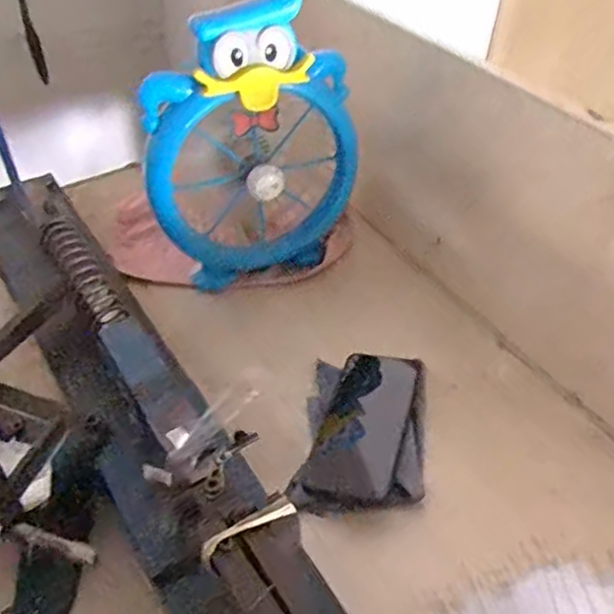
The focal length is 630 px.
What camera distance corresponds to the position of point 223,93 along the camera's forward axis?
23.17 inches

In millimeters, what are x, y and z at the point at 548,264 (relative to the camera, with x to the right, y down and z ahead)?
(238, -43, 610)

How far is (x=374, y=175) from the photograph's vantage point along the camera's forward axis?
74.0 centimetres

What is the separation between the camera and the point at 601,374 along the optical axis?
1.995ft

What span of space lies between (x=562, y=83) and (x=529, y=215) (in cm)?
162.8

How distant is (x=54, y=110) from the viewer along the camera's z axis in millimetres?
1406

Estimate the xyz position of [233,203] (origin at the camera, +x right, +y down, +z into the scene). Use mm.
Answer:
(-81, -117, 701)

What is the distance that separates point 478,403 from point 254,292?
0.285m

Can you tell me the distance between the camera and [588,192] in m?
0.529

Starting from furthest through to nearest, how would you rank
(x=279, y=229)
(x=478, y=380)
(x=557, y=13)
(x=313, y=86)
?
(x=557, y=13) → (x=279, y=229) → (x=478, y=380) → (x=313, y=86)

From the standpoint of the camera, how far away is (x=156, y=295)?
0.734m

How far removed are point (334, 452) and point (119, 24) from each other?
1.030 meters

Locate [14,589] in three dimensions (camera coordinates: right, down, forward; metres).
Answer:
(-0.224, 0.216, 0.512)

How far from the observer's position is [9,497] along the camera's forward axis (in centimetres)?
44.5

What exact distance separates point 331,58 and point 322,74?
0.063 feet

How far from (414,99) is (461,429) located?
0.374 m

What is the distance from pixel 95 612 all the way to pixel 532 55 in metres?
1.835

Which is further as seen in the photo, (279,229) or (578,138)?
(279,229)

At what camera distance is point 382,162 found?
0.741 meters

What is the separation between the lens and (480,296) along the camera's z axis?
2.266ft

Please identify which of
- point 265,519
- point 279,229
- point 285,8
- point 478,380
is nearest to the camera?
point 265,519

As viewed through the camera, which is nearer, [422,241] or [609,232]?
[609,232]

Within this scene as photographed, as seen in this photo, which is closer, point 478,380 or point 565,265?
point 565,265
